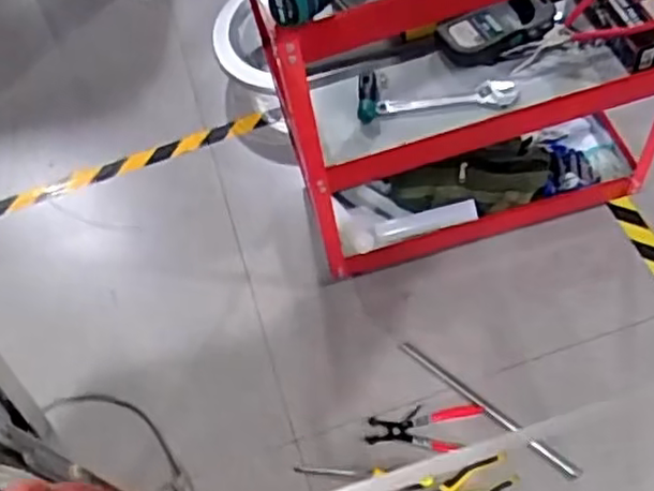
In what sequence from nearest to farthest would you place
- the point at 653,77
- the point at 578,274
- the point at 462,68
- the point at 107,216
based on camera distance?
the point at 653,77 < the point at 462,68 < the point at 578,274 < the point at 107,216

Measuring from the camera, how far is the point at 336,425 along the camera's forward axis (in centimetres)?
124.6

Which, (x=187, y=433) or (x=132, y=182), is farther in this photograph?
(x=132, y=182)

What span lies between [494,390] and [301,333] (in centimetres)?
35.9

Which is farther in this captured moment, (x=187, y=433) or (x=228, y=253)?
(x=228, y=253)

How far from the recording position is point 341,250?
128.4cm

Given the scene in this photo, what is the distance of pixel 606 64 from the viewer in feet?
3.588

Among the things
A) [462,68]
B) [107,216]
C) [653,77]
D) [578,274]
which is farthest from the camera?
[107,216]

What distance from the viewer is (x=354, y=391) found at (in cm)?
127.4

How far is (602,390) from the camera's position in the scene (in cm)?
118.8

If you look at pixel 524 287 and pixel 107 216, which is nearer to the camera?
pixel 524 287

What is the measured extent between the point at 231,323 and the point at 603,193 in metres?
0.713

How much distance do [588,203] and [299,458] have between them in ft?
2.248

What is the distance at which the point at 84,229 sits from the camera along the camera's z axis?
147.1 centimetres

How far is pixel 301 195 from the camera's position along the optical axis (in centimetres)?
155.2

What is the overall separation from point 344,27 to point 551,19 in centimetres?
46.6

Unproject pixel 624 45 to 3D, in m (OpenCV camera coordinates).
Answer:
(0.452, -0.304, 1.080)

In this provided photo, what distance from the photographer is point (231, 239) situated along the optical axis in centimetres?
155.2

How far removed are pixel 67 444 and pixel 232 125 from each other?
754mm

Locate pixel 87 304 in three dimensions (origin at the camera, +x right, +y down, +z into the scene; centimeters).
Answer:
(-49.1, 12.2, 144.5)

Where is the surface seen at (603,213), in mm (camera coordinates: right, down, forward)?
(506, -58, 1308)

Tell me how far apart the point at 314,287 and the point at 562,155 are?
20.71 inches

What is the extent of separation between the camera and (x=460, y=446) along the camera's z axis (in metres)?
1.212
